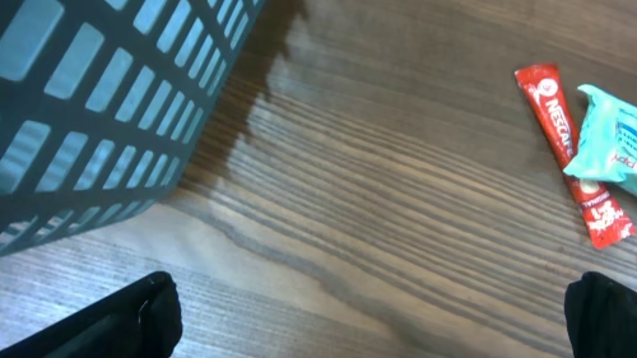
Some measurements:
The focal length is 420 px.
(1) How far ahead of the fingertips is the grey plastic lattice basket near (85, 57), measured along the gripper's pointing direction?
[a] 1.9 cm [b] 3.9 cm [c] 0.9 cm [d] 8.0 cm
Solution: d
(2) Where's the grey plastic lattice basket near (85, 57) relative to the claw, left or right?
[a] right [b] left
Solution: b
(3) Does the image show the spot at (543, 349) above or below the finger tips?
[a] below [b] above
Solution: a
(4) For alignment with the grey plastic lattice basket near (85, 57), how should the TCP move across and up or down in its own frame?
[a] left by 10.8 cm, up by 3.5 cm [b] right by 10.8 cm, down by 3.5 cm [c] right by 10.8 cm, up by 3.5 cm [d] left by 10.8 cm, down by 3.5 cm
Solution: a
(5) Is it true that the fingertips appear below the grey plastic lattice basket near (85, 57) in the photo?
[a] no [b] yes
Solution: b
